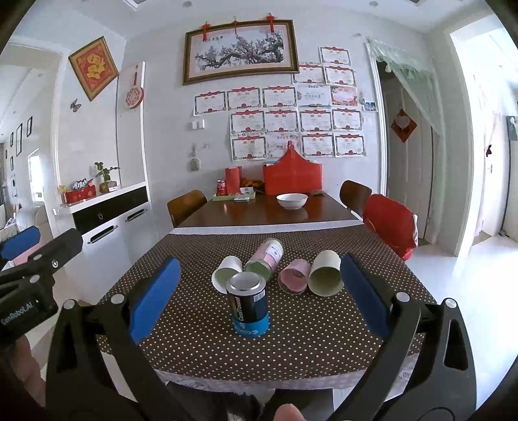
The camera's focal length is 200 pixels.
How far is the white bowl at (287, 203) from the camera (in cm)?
102.1
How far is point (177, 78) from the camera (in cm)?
141.4
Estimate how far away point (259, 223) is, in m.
0.87
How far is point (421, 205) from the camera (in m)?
1.82
